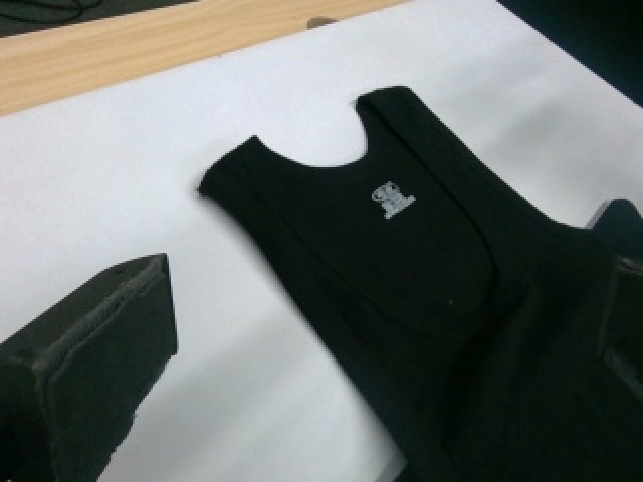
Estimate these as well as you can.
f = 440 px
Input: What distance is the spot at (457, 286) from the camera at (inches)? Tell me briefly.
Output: About 10.7 inches.
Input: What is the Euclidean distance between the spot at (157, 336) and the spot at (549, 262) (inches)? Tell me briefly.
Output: Around 11.6 inches, point to point.
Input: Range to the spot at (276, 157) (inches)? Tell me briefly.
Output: It's roughly 11.4 inches from the lens.
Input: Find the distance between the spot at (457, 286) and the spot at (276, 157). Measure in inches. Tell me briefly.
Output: Looks like 5.7 inches.
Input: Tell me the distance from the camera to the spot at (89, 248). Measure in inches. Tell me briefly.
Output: Around 9.2 inches.
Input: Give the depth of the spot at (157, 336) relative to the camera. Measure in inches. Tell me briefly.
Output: It's 3.2 inches away.
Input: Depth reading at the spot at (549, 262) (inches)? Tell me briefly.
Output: It's about 11.9 inches away.
